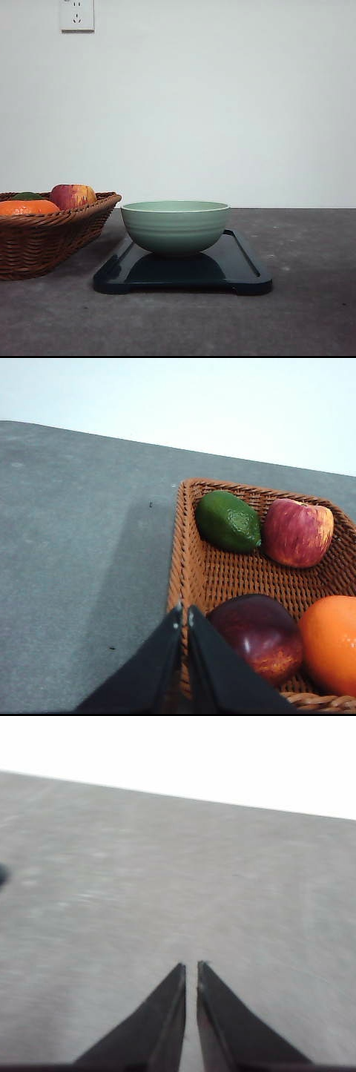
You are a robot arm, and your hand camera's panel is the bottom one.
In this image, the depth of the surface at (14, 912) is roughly 34.3 centimetres.
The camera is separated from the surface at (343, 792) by 66.0 centimetres.
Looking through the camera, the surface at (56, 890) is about 38.0 centimetres away.
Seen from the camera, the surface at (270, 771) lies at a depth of 64.9 centimetres.
